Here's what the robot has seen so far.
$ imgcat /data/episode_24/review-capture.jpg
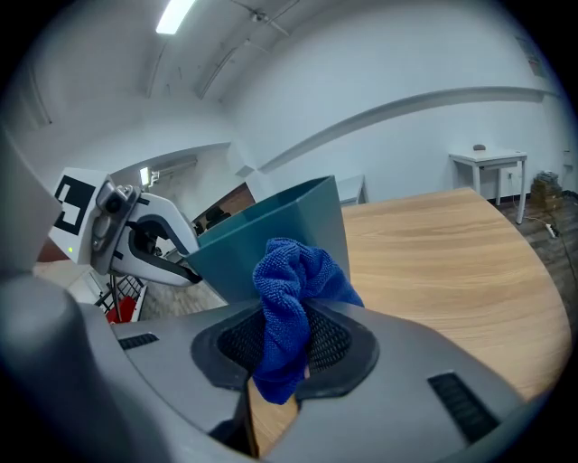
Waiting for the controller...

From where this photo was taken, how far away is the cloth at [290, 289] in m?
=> 0.08 m.
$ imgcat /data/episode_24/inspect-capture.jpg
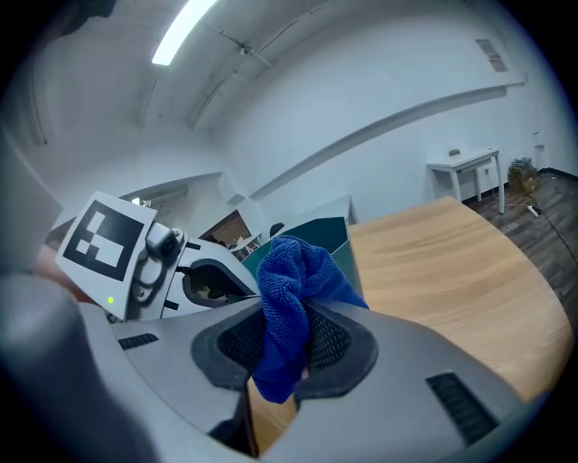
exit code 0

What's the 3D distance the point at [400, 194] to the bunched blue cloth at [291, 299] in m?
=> 2.28 m.
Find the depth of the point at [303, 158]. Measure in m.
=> 1.89 m.
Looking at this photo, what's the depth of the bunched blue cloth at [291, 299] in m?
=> 0.08 m.
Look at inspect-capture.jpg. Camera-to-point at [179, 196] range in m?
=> 3.54 m.
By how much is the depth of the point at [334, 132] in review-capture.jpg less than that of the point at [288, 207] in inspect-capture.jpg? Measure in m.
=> 0.85 m.
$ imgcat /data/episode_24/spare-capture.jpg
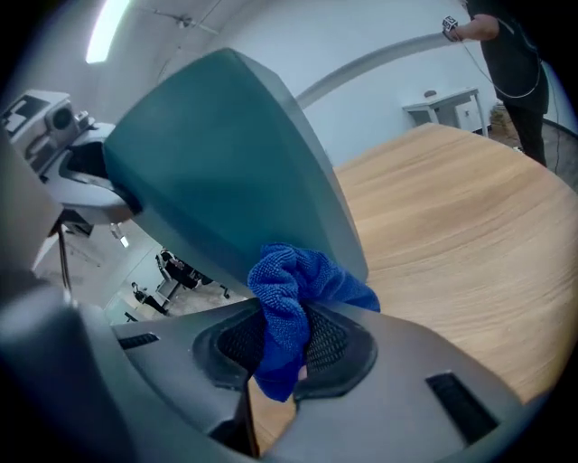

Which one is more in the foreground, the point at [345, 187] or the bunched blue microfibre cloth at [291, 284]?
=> The bunched blue microfibre cloth at [291, 284].
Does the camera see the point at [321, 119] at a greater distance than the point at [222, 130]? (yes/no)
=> Yes.
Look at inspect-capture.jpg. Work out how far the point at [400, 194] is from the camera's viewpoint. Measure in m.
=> 1.59 m.
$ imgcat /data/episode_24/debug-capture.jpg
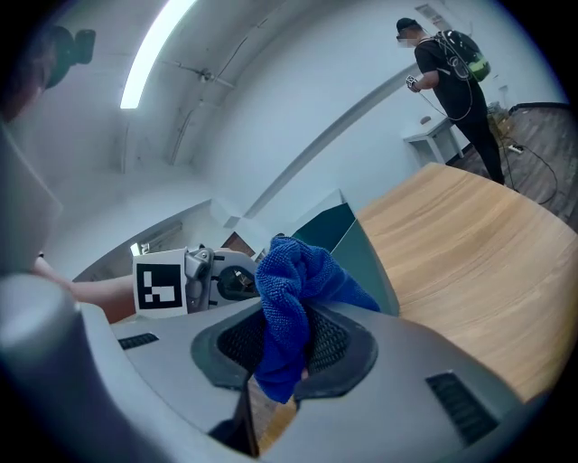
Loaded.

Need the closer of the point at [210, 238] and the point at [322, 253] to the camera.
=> The point at [322, 253].
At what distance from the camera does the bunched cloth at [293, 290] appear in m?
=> 0.08 m.
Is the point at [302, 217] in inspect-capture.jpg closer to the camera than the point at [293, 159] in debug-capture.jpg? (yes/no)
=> No.
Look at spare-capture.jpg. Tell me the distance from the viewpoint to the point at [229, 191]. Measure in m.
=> 0.07 m.
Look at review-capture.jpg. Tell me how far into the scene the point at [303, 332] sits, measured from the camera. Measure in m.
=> 0.08 m.
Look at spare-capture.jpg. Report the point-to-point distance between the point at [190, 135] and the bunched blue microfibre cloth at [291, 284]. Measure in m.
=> 0.11 m.
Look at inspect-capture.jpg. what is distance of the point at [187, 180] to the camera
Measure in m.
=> 1.89 m.
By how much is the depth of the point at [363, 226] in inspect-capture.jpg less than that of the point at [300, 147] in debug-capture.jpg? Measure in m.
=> 0.99 m.
